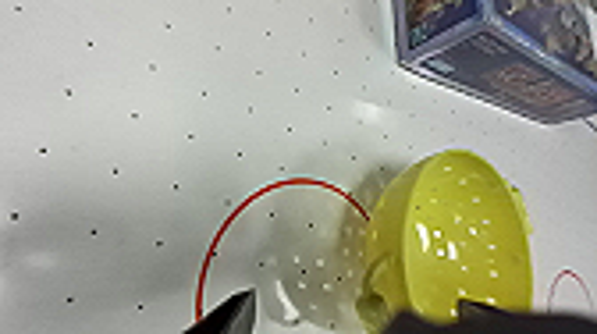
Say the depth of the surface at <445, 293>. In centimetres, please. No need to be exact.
21 centimetres
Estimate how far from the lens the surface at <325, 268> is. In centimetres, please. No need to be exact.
19 centimetres
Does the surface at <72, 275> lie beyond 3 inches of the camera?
yes
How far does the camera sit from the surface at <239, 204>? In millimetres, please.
164 millimetres
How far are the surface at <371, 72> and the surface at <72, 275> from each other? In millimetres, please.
211 millimetres
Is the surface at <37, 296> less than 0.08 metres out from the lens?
no
